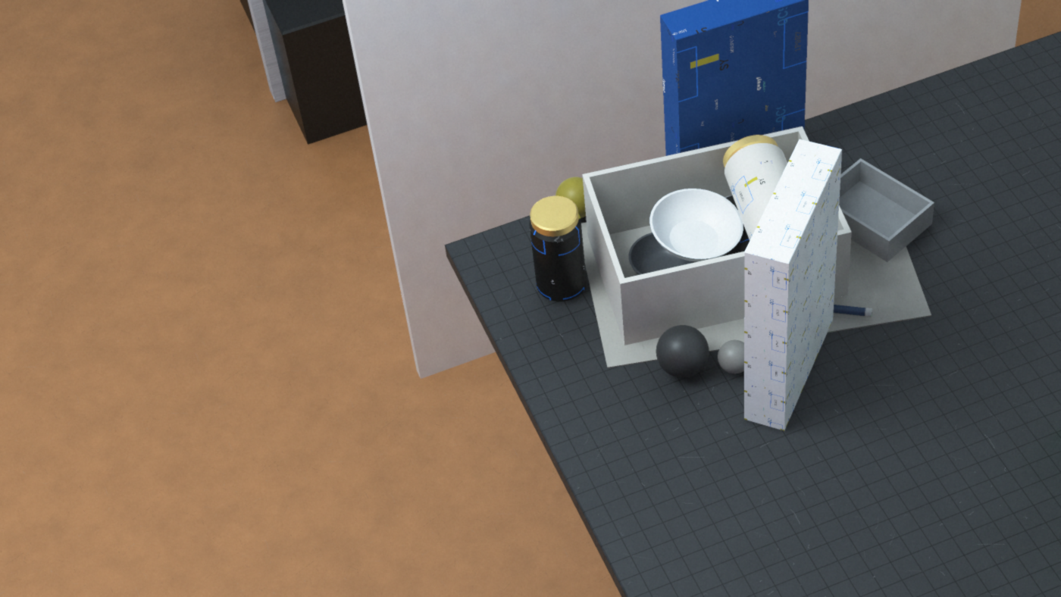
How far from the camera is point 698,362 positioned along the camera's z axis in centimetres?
241.8

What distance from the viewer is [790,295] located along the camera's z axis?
221.3cm

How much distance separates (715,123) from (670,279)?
0.874 feet

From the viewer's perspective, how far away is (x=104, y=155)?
3747 millimetres

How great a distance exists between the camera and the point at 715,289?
8.063ft

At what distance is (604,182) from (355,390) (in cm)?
91.0

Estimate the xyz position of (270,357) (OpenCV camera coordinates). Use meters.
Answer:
(-0.453, 0.102, 3.376)

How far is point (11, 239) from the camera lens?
11.869 feet

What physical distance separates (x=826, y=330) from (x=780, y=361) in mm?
206

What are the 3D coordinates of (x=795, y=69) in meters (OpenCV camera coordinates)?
(0.349, -0.302, 2.555)

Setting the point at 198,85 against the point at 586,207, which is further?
the point at 198,85

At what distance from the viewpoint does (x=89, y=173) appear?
3719mm

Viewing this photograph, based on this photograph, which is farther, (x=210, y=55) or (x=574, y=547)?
(x=210, y=55)

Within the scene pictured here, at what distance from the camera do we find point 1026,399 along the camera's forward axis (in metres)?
2.392

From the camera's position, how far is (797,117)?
2622 mm

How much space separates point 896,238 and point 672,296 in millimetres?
320

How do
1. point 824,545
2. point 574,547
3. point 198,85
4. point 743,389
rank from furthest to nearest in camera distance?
point 198,85
point 574,547
point 743,389
point 824,545
